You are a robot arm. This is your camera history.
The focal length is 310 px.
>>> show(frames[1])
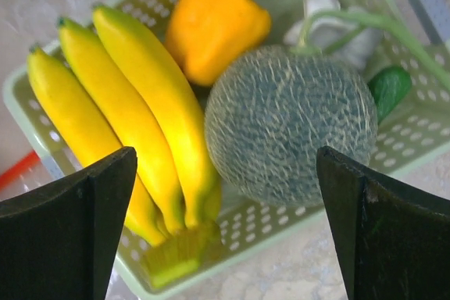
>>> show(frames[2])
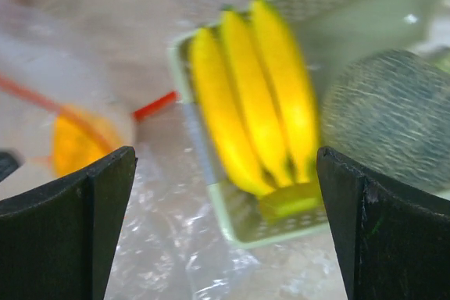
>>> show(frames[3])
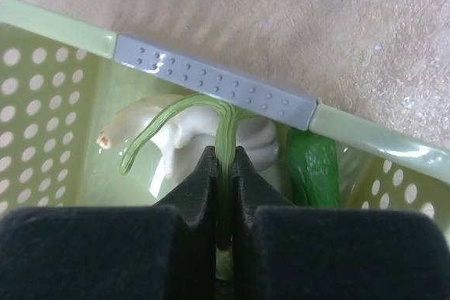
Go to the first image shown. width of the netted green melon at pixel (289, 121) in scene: 11.2 cm
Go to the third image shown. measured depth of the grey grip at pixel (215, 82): 11.2 cm
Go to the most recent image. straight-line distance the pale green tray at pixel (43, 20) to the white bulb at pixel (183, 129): 7.9 cm
